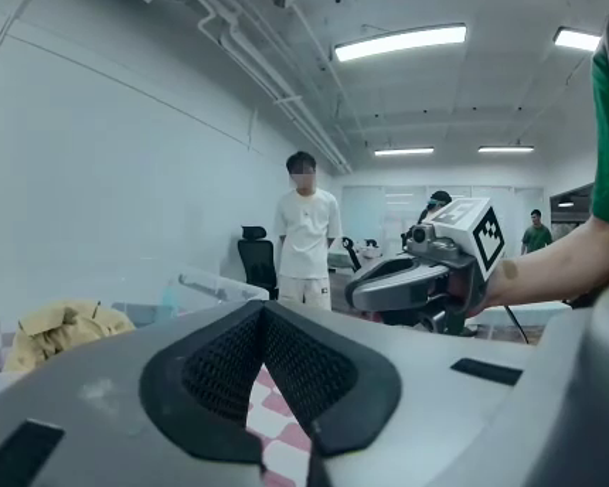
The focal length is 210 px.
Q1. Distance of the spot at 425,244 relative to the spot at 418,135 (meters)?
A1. Looks like 5.544 meters.

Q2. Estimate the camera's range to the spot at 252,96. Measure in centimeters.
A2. Maybe 236.6 centimeters.

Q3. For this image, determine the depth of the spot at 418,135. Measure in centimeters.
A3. Looks like 450.7 centimeters.

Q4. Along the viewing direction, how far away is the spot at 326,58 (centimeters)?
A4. Its depth is about 177.8 centimeters.

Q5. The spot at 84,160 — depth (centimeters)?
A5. About 86.1 centimeters.

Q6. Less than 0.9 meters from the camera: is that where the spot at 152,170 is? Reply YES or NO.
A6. NO

